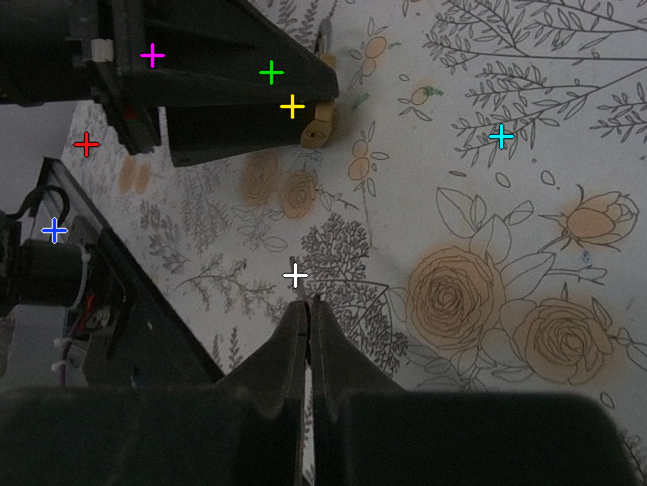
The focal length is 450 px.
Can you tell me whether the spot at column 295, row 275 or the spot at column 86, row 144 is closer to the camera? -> the spot at column 295, row 275
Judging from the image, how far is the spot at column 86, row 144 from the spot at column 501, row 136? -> 52.1 centimeters
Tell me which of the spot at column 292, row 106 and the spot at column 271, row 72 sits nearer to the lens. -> the spot at column 271, row 72
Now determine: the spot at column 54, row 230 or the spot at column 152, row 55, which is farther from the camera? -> the spot at column 54, row 230
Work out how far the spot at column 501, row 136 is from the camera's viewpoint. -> 16.8 centimeters
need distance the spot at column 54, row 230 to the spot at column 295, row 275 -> 46.7 centimeters
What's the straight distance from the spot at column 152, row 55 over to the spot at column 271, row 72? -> 4.6 centimeters
